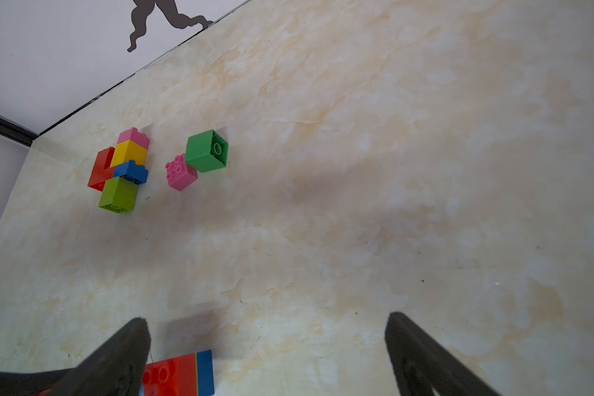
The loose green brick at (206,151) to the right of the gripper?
No
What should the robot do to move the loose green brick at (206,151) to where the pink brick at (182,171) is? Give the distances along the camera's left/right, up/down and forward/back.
35 millimeters left, then 20 millimeters down, then 23 millimeters forward
